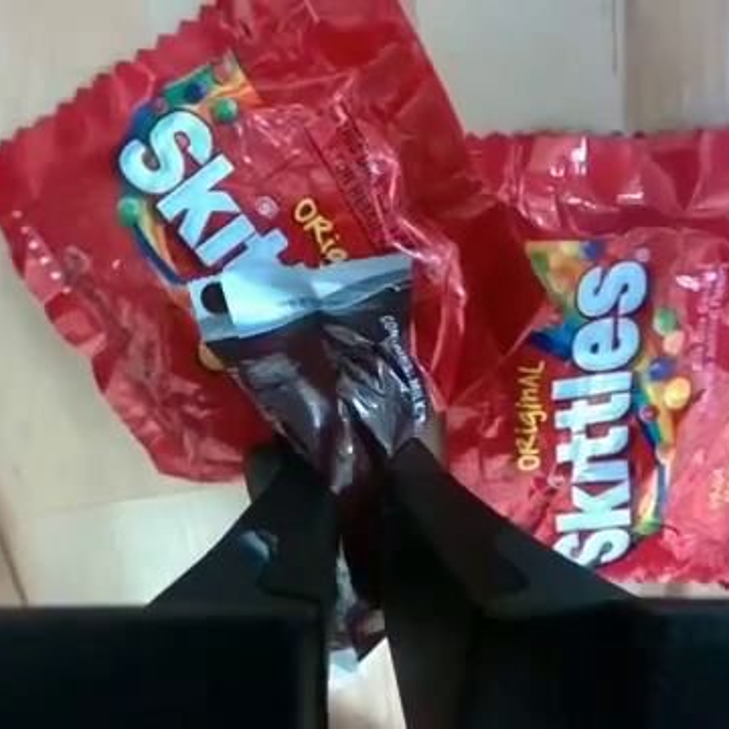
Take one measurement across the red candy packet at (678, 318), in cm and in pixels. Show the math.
Physical size ≈ 7.8 cm
Edges: (655, 580), (695, 133)
Apparent size = √((695 - 655)² + (580 - 133)²) = 449 px
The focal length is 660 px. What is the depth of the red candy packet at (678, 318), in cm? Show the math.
Depth = focal length × physical size / apparent size = 660 × 7.8 / 449 = 11.5 cm
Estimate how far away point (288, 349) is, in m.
0.09
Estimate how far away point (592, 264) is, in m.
0.10
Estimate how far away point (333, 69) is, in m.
0.09
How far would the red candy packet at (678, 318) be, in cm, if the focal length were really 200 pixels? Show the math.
Depth = focal length × physical size / apparent size = 200 × 7.8 / 449 = 3.5 cm
